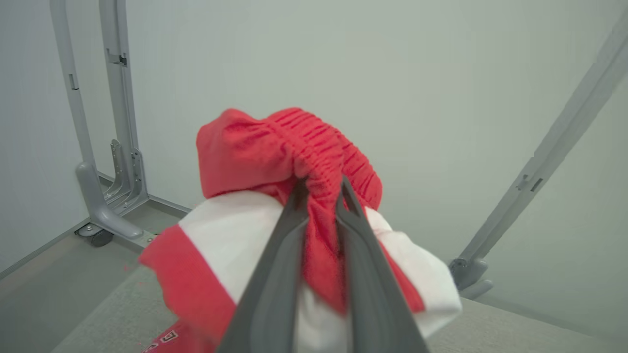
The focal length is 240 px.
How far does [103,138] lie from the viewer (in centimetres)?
66.9

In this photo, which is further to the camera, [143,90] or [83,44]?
[143,90]

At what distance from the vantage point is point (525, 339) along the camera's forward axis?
0.317 m

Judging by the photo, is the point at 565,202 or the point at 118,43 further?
the point at 118,43

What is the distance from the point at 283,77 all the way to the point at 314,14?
0.139 meters

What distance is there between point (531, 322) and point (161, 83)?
0.913 meters

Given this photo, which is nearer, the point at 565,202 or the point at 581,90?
the point at 581,90

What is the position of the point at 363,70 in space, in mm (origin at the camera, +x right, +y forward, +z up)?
(101, 495, 203)

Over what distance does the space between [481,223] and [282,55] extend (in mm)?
613

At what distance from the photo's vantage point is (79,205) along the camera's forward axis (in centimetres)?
61.8

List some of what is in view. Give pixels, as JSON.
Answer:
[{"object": "garment", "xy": [265, 152]}]

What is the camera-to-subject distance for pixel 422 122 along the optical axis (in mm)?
512

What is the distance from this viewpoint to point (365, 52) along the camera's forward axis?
47.9 centimetres

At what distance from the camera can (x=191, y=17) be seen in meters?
0.526

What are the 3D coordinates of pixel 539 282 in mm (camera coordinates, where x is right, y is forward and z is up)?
(608, 618, -309)

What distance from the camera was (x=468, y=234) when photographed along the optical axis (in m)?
0.599

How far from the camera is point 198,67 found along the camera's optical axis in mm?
573

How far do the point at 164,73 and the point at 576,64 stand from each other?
2.879ft
